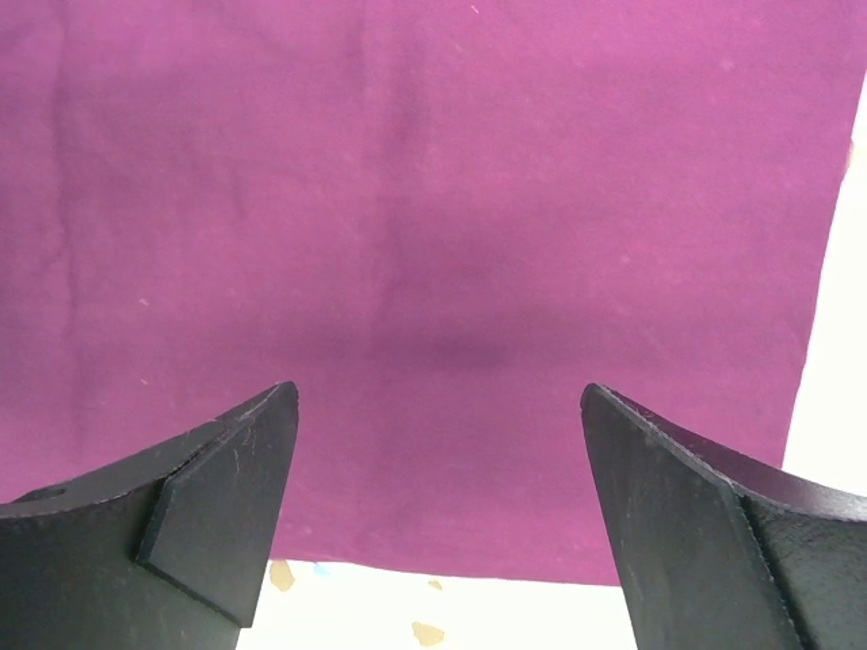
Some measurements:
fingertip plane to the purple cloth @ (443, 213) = 9 centimetres
